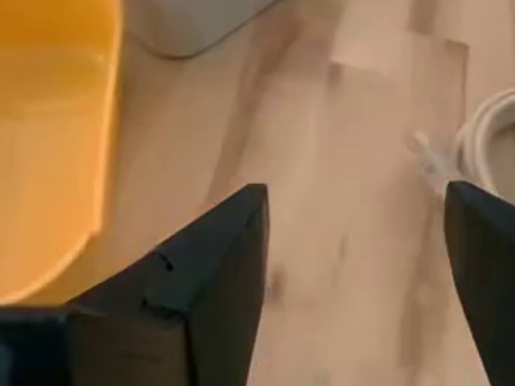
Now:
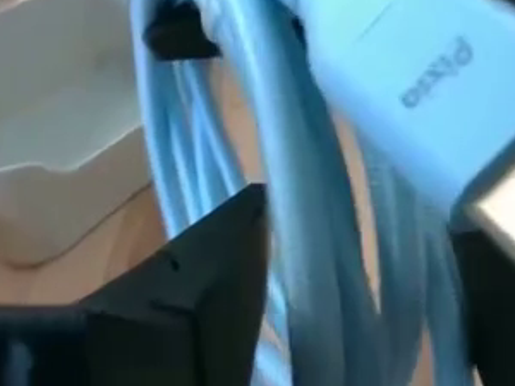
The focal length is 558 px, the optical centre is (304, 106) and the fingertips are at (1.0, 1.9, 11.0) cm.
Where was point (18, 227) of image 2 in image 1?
[174, 18]
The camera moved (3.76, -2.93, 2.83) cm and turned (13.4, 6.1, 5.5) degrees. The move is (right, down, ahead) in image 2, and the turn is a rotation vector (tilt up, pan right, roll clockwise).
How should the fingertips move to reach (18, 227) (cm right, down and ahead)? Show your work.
In image 1: (174, 18)
Lens distortion: small
Corrected for the turn = (174, 18) rotated by (-13.4, -6.1, -5.5) degrees = (109, 165)
Disparity in x = 109 - 18 = 91 px
Pixels from centre = 109 - 304 = -195 px
Depth = (focal length × move right - pixels from centre × move ahead) / disparity = (558 × 3.76 - (-195) × 2.83) / 91 = (2098.08 - (-551.85)) / 91 = 2649.93 / 91 = 29.1 cm
Right of the camera = (x - centre x) × depth / focal length = (18 - 304) × 29.1 / 558 = -14.9 cm
Down from the camera = (y - centre y) × depth / focal length = (227 - 106) × 29.1 / 558 = 6.3 cm
From the fingertips = (right, down, depth) - fingertips = (-14.9, 6.3, 29.1) - (1.0, 1.9, 11.0) = (-15.9, 4.4, 18.1) cm
Between the fingers? no
